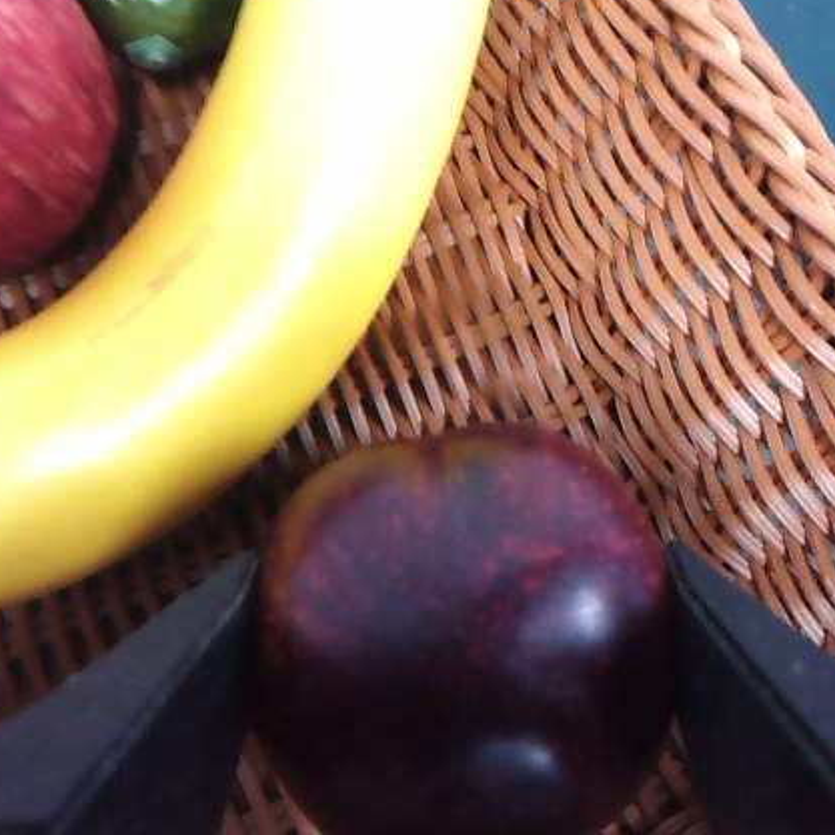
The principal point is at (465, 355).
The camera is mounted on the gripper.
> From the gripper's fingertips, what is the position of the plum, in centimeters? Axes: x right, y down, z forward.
(-0.1, -0.1, -2.9)
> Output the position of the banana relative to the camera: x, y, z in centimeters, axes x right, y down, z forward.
(-4.3, -0.9, 13.5)
